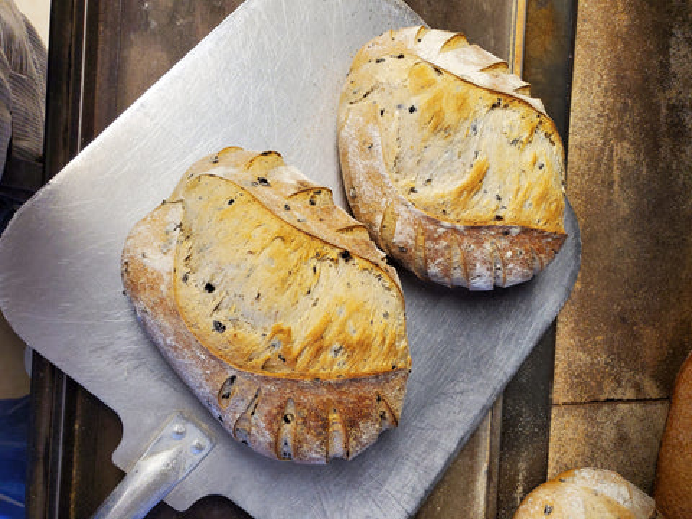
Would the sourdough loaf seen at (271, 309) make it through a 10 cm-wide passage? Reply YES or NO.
NO.
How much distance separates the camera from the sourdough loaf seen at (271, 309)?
0.566 m.
